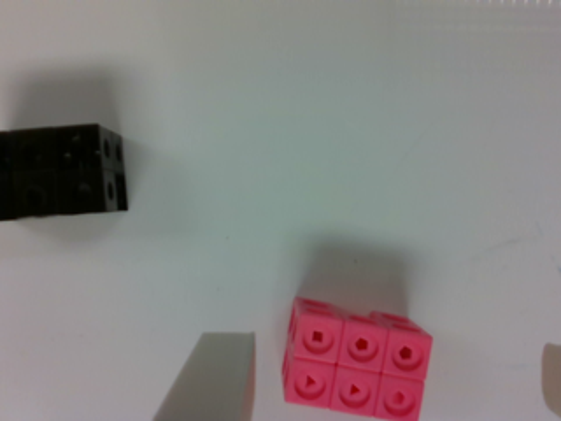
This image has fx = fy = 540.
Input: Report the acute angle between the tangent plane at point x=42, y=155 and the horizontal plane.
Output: 2 degrees.
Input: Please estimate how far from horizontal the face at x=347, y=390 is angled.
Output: 6 degrees.
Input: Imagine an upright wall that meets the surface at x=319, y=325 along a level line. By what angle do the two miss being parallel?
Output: 76 degrees.
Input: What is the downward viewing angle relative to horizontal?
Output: 88 degrees.
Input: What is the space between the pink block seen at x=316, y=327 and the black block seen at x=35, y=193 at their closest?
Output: 11 cm.
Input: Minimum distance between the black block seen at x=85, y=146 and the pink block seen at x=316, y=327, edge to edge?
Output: 10 cm.
